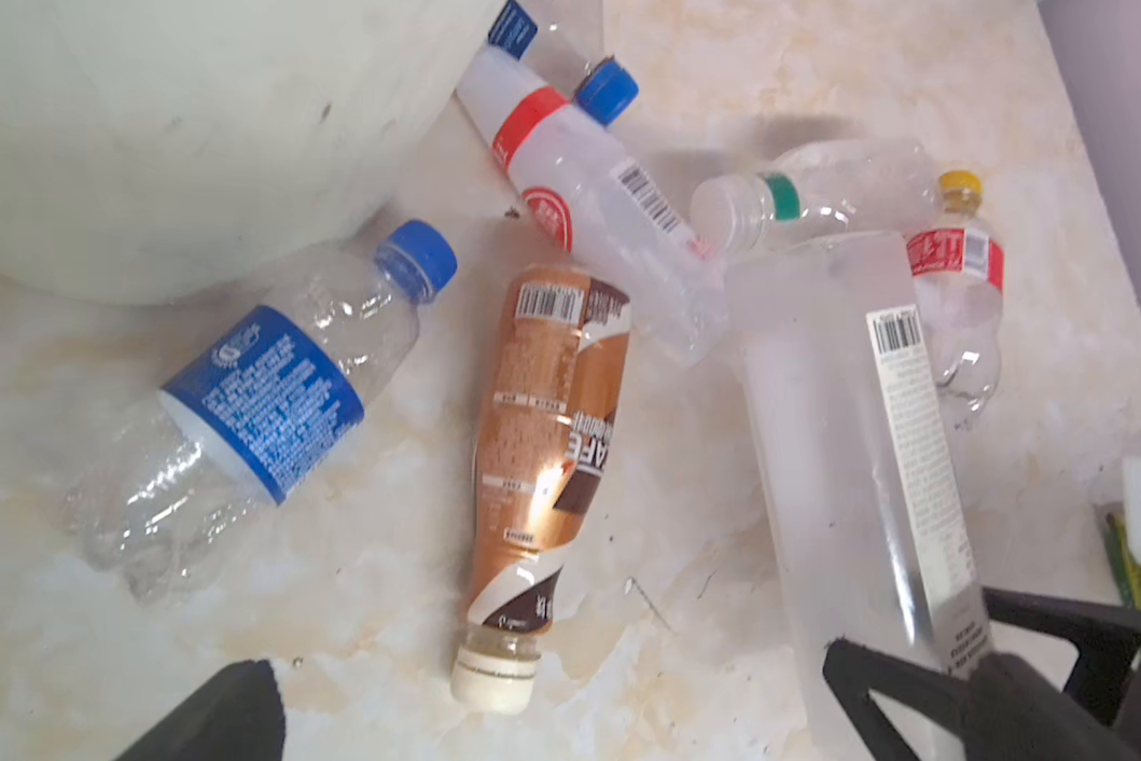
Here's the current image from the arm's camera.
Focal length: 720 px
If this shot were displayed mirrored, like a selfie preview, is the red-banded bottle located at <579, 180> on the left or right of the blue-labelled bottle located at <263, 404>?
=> left
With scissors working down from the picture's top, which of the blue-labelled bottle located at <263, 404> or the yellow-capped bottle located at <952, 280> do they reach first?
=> the yellow-capped bottle
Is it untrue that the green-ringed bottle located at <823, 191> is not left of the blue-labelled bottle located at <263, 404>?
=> no
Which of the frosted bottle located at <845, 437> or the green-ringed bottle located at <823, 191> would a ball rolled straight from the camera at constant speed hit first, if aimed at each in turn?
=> the frosted bottle
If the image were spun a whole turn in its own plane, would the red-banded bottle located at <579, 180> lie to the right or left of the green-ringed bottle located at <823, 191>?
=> left
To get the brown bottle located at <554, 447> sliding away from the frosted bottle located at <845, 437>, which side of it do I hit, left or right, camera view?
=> right
